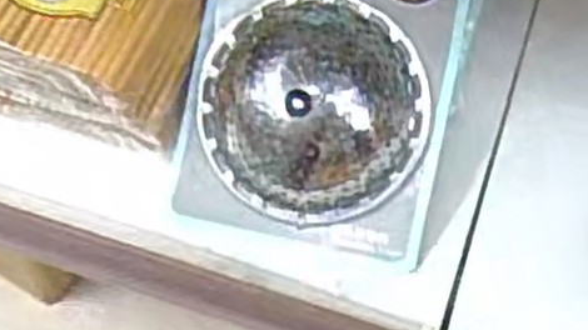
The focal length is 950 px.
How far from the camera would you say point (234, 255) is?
2.048ft

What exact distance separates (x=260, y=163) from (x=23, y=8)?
17.1 centimetres

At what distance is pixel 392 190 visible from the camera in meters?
0.61

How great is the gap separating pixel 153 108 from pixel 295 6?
11.2 centimetres

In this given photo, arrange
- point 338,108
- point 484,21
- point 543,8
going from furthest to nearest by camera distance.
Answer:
point 543,8 → point 484,21 → point 338,108

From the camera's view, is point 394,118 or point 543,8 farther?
point 543,8

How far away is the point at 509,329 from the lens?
696 mm

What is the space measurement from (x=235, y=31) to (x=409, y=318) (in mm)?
214

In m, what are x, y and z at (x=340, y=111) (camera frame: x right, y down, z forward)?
(0.029, -0.032, 0.580)

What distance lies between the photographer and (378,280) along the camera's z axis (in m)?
0.60

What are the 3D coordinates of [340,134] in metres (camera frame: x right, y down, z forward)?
(0.029, -0.019, 0.584)

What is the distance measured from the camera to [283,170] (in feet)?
1.96

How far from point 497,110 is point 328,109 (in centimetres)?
14.4

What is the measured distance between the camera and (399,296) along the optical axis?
0.60 meters

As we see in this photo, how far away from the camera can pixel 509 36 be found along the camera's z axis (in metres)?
0.68

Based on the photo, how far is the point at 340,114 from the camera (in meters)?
0.58

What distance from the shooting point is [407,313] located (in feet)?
1.94

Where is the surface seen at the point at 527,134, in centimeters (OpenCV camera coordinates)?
(17.9, -2.4, 72.4)

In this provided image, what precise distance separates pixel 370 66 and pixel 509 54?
5.53 inches

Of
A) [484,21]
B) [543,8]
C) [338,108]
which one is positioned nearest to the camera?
[338,108]

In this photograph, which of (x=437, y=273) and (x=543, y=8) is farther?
(x=543, y=8)

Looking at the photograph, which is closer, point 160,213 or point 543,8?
point 160,213

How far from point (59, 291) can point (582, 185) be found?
0.43 metres
